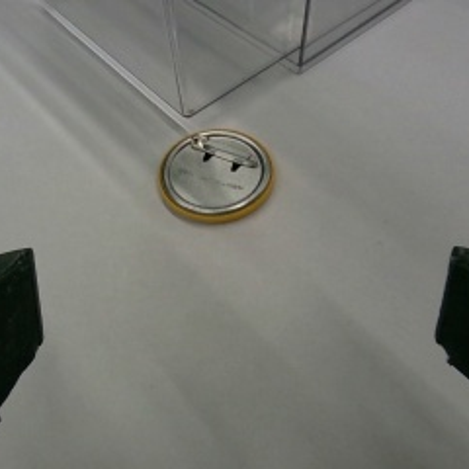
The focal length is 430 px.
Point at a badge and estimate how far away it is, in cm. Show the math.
Location: (213, 176)
Edges: (159, 176), (272, 176)
Apparent size = 272 - 159 = 113 px
Actual size ≈ 4.3 cm
Depth = focal length × actual size / apparent size = 430 × 4.3 / 113 = 16.4 cm
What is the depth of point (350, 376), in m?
0.12
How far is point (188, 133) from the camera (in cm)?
17.9
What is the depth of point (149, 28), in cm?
22.1
